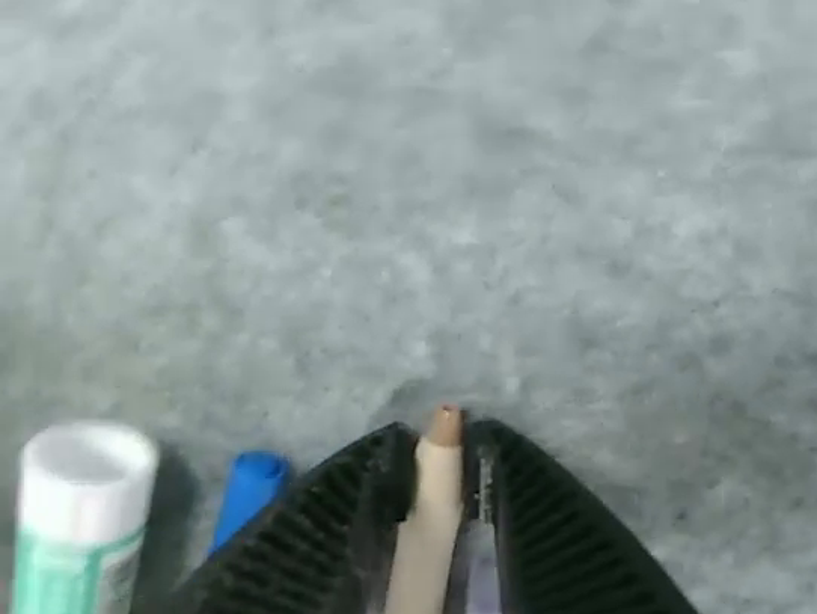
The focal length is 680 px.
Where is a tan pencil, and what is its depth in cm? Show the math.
Location: (430, 530)
Endpoints: (392, 561), (449, 572)
Size in the image = sqrt((449 - 392)^2 + (572 - 561)^2) = 58 px
Physical size ≈ 1.0 cm
Distance from the camera = focal length * physical size / size in the image = 680 * 1.0 / 58 = 11.7 cm
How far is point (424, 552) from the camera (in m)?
0.116
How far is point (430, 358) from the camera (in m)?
0.115
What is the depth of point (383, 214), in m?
0.107
